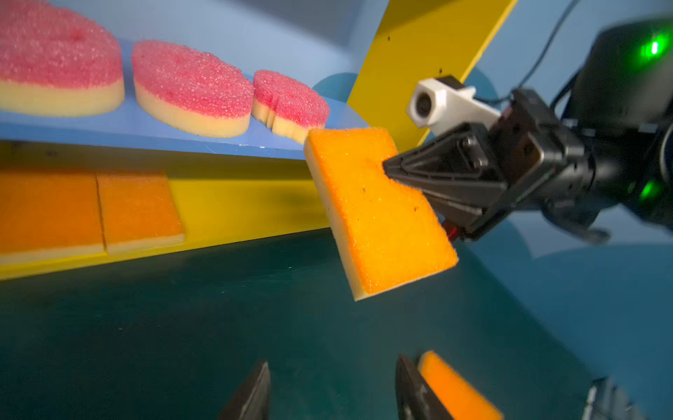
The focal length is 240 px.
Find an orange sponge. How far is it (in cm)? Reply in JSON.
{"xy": [393, 244], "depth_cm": 14.6}
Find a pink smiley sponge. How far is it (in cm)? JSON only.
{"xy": [61, 76], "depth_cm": 14.8}
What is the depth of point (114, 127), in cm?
16.9
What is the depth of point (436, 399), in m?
0.072
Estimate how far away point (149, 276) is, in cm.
25.0
